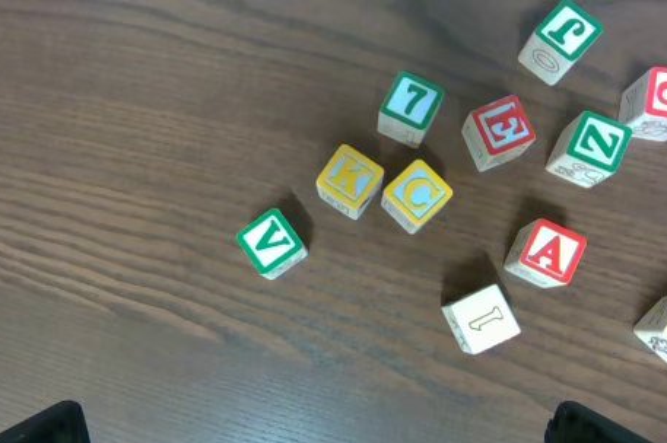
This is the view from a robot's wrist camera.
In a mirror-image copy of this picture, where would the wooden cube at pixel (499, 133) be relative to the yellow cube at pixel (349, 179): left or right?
left

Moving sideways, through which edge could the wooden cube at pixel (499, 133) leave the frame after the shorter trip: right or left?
right

